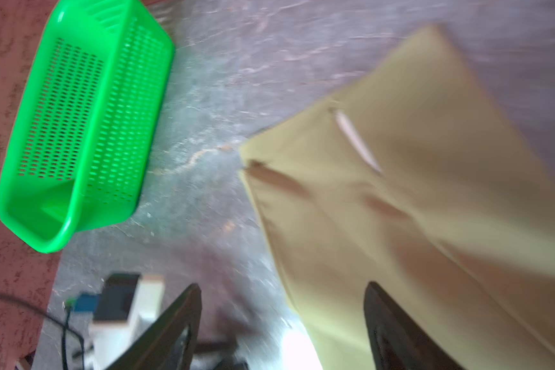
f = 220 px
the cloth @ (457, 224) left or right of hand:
Right.
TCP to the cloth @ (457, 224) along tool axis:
8 centimeters.
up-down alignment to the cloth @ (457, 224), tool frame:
Down 3 centimeters.
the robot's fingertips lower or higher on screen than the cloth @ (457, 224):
Lower.
